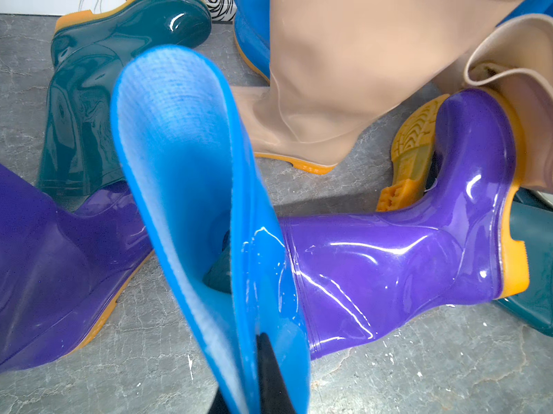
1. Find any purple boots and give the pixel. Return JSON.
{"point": [389, 258]}
